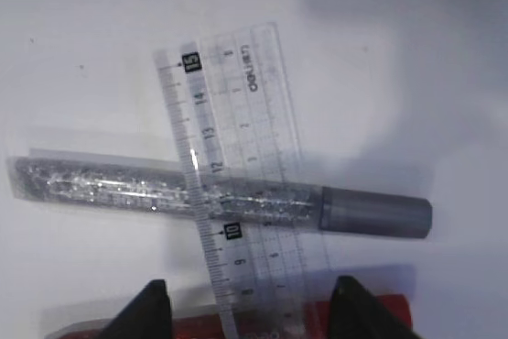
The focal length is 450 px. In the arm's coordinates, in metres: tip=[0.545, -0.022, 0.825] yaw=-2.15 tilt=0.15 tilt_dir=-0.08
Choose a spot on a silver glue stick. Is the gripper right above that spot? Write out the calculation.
Silver glue stick: at (214, 196)
Where the gripper would land: (250, 257)
Error right in the picture ≈ -0.011 m
Error up in the picture ≈ 0.020 m
Picture right, in the arm's axes = (cos(yaw), sin(yaw)) = (cos(-2.15), sin(-2.15)) = (-0.547, -0.837)
Picture up, in the arm's axes = (-sin(yaw), cos(yaw)) = (0.837, -0.547)
Move = error right * picture right + error up * picture up = -0.011 * (-0.547, -0.837) + 0.020 * (0.837, -0.547) = (0.023, -0.002) m
Goal = tip + move = (0.545, -0.022) + (0.023, -0.002) = (0.568, -0.024) m
Length of the move = sqrt(0.023^2 + (-0.002)^2) = 0.023 m
Lined up (within 0.02 m)? 0.023 >= 0.02, so no
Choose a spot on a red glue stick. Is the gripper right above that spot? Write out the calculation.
Red glue stick: at (205, 337)
Where the gripper would land: (250, 257)
Error right in the picture ≈ -0.014 m
Error up in the picture ≈ -0.026 m
Picture right, in the arm's axes = (cos(yaw), sin(yaw)) = (cos(-2.15), sin(-2.15)) = (-0.547, -0.837)
Picture up, in the arm's axes = (-sin(yaw), cos(yaw)) = (0.837, -0.547)
Move = error right * picture right + error up * picture up = -0.014 * (-0.547, -0.837) + (-0.026) * (0.837, -0.547) = (-0.014, 0.026) m
Goal = tip + move = (0.545, -0.022) + (-0.014, 0.026) = (0.531, 0.004) m
Length of the move = sqrt((-0.014)^2 + 0.026^2) = 0.030 m
Lined up (within 0.02 m)? 0.030 >= 0.02, so no
